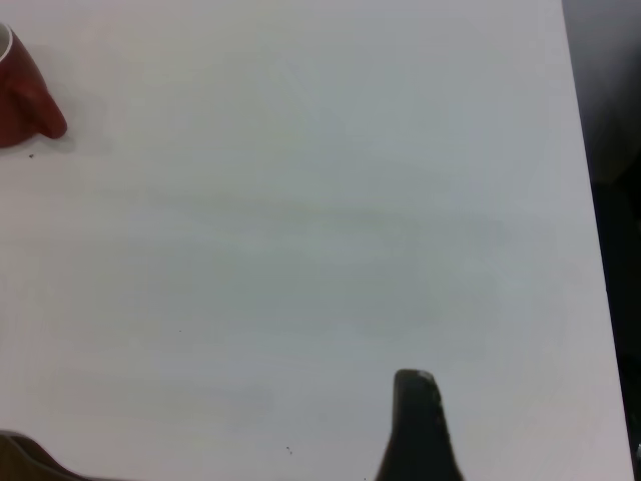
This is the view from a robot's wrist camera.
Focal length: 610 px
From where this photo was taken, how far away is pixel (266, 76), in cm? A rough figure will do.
63

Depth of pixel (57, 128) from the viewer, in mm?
555

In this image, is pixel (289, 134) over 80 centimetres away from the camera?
No.

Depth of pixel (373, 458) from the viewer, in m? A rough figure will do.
0.45

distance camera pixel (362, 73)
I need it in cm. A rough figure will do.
64

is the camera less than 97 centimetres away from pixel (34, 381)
Yes.

